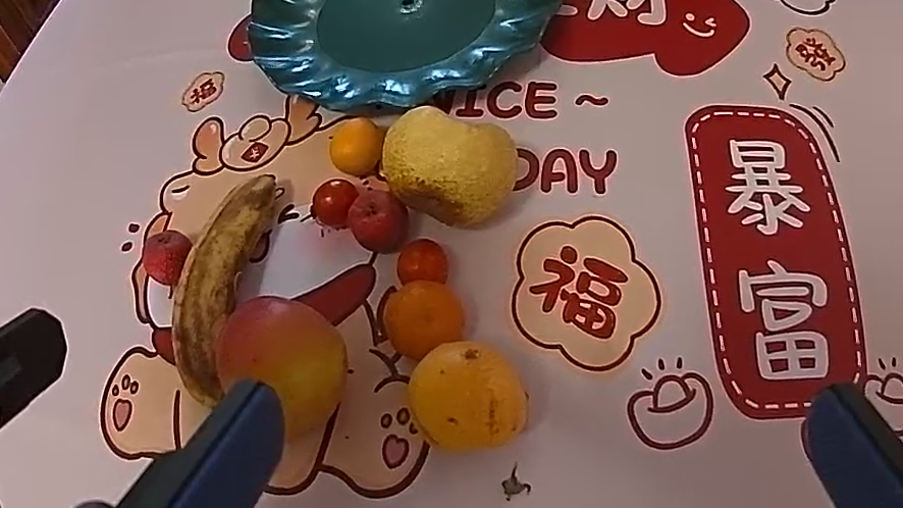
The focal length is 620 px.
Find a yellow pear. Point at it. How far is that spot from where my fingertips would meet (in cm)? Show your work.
Where the fingertips would meet: at (550, 375), depth ≈ 12.9 cm
Yellow pear: at (443, 166), depth ≈ 30.8 cm
Ahead = object depth - fingertip depth = 30.8 - 12.9 = 17.9 cm
Right of the fingertips ≈ -5.2 cm
Down from the fingertips ≈ -5.5 cm
Total distance = √(ahead² + right² + down²) = √(17.9² + (-5.2)² + (-5.5)²) = 19.4 cm
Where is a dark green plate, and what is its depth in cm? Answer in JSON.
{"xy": [404, 5], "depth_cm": 45.2}
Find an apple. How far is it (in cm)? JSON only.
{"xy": [285, 346], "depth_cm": 26.0}
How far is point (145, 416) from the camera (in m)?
0.29
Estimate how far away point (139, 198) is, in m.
0.37
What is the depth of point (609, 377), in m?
0.31
